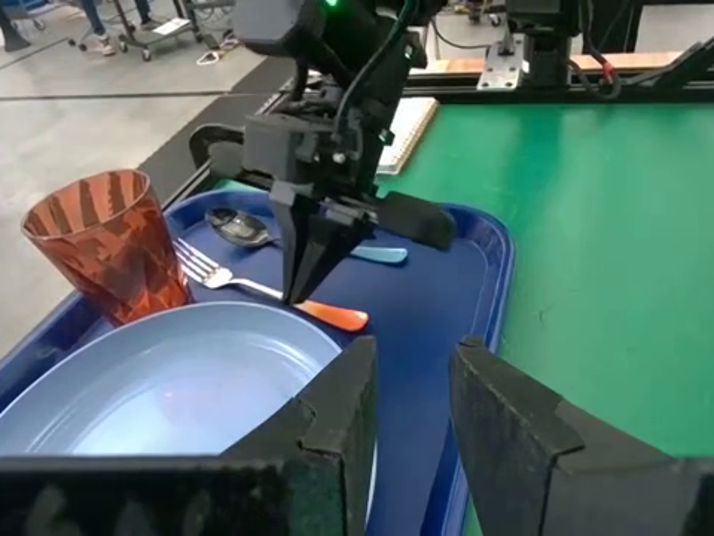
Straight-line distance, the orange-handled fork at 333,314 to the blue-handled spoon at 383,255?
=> 3.3 in
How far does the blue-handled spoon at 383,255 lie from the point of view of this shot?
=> 17.5 in
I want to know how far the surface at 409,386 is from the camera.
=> 13.2 in
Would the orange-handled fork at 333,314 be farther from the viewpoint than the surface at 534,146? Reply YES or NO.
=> NO
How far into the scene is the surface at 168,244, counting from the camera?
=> 16.1 in
